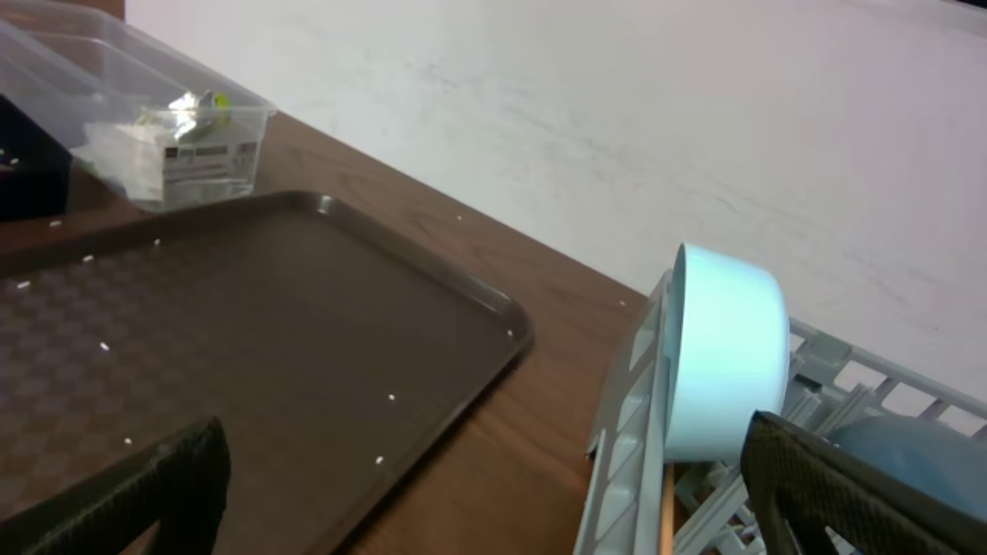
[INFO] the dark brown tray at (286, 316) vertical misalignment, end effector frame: 11.3 centimetres down
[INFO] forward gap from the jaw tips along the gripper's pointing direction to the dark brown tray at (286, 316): 25.6 centimetres
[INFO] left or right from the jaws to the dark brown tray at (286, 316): left
